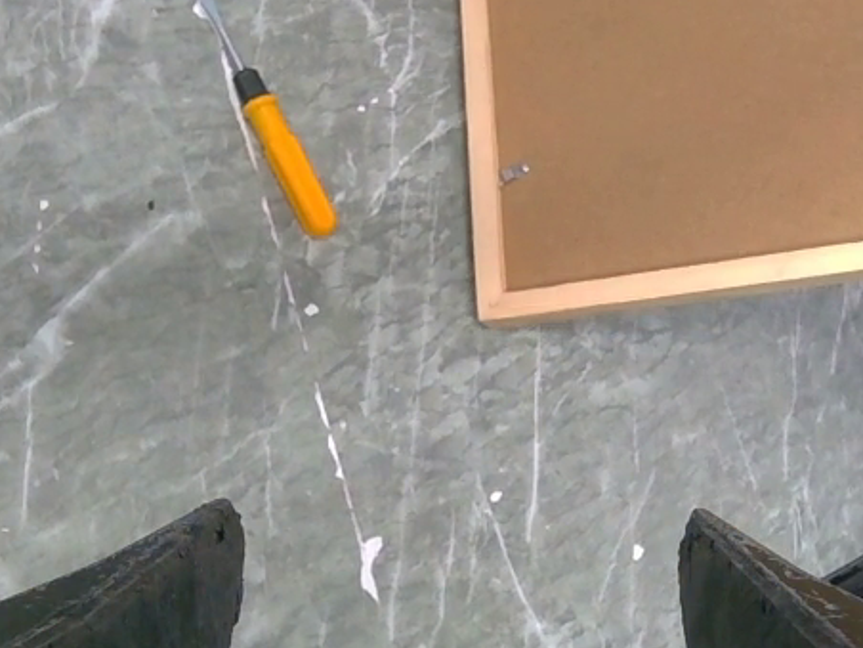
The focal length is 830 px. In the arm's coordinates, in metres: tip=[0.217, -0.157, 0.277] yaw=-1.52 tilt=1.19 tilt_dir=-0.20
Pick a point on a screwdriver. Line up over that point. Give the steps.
Screwdriver: at (279, 142)
Spot straight below the gripper: (168, 573)
Gap right in the picture ~ 0.029 m
Gap up in the picture ~ 0.212 m
Picture right, in the arm's axes = (cos(yaw), sin(yaw)) = (cos(-1.52), sin(-1.52)) = (0.051, -0.999)
Picture up, in the arm's axes = (-sin(yaw), cos(yaw)) = (0.999, 0.051)
Move = gap right * picture right + gap up * picture up = 0.029 * (0.051, -0.999) + 0.212 * (0.999, 0.051) = (0.213, -0.018) m
Target = tip + move = (0.217, -0.157) + (0.213, -0.018) = (0.430, -0.175) m
Distance to move = sqrt(0.213**2 + (-0.018)**2) = 0.214 m
Already lined up (within 0.02 m)? 0.214 >= 0.02, so no
